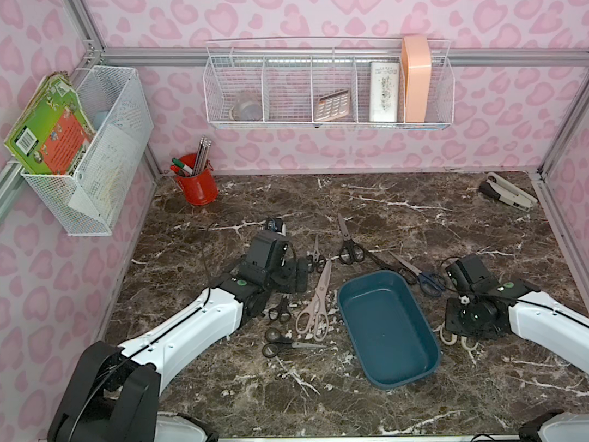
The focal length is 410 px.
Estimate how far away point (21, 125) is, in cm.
66.4
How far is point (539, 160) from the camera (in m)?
1.250
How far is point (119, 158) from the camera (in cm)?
89.1
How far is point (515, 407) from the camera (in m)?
0.815
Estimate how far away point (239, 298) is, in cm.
61.0
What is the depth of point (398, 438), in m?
0.786
